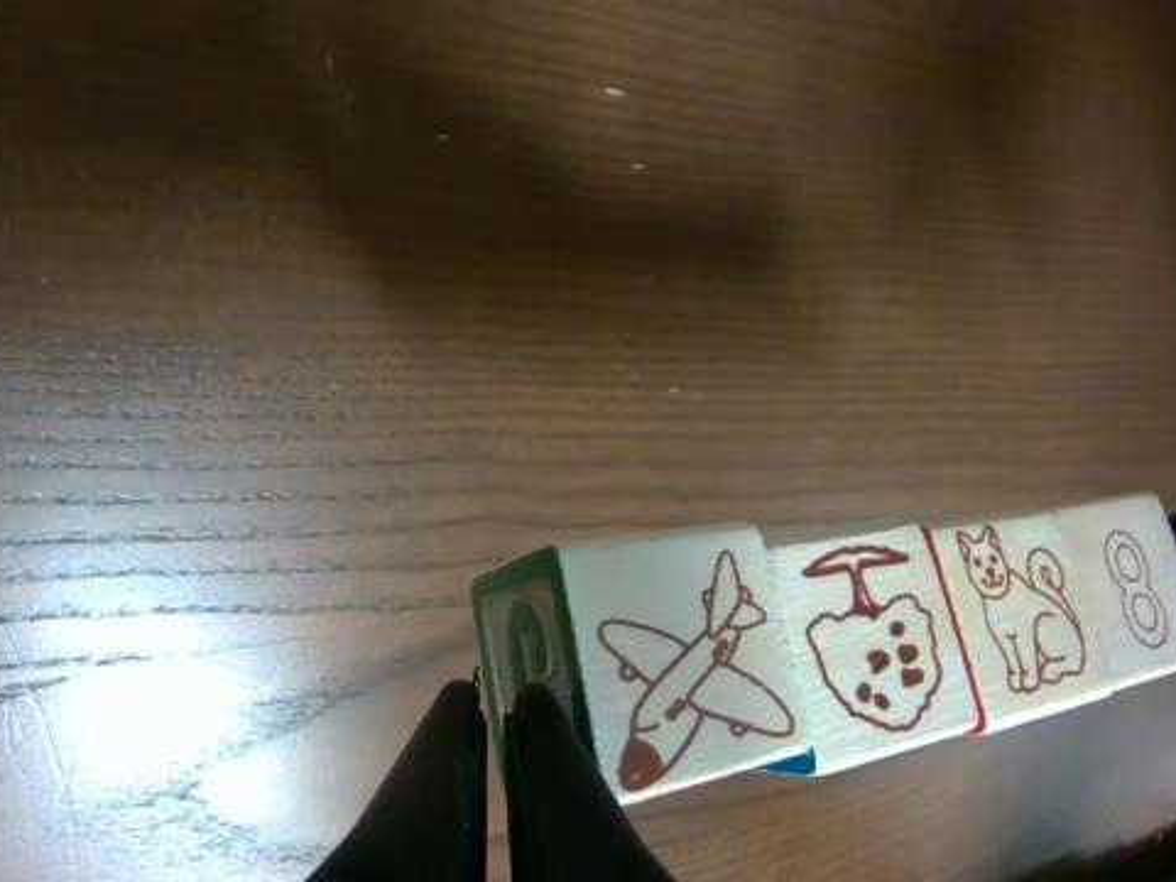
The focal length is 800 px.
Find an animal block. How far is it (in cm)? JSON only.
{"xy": [1155, 628], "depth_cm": 13.5}
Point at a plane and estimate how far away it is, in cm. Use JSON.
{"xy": [701, 689], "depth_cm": 9.8}
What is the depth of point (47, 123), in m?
0.139
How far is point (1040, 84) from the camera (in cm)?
24.3
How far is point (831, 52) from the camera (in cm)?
20.7
